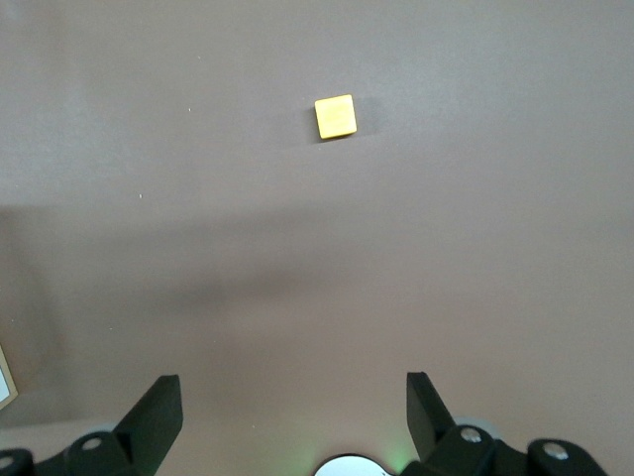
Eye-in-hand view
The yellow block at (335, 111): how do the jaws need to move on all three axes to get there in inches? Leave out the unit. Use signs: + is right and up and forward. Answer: +1.4, +7.5, +14.8
